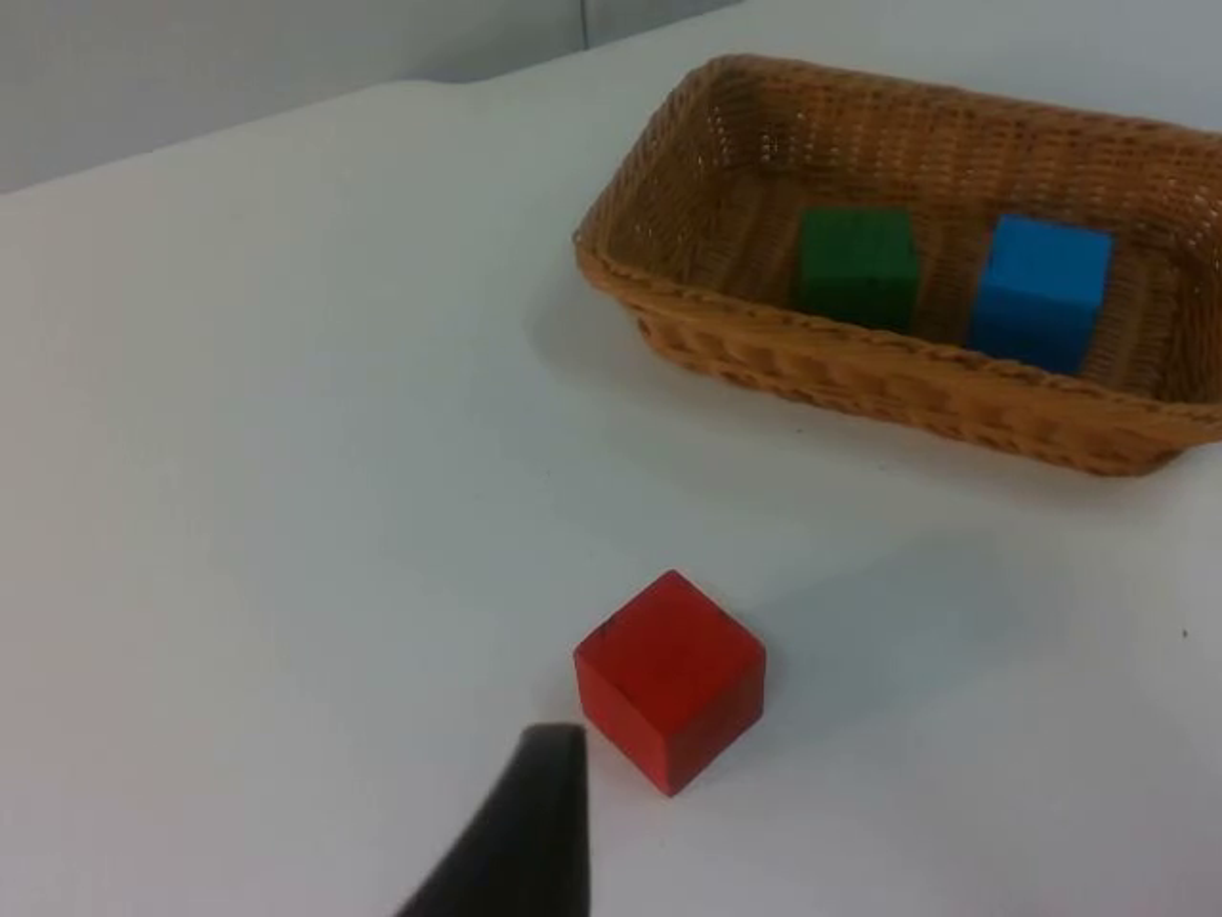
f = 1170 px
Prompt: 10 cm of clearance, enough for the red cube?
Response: Yes

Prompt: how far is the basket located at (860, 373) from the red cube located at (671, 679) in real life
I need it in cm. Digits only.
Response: 17.4

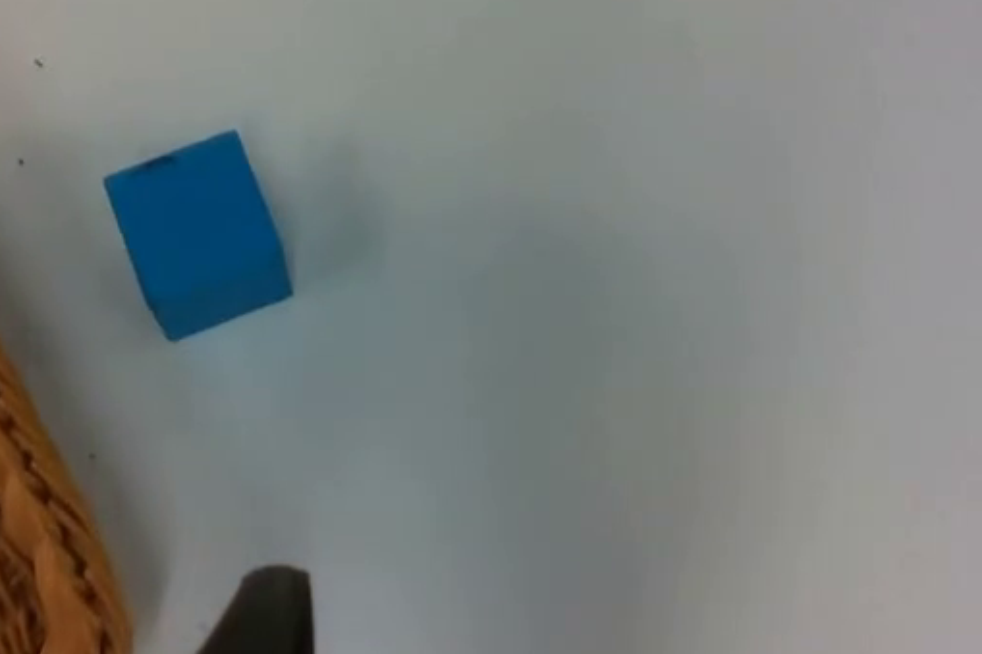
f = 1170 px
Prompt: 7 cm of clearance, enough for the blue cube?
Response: Yes

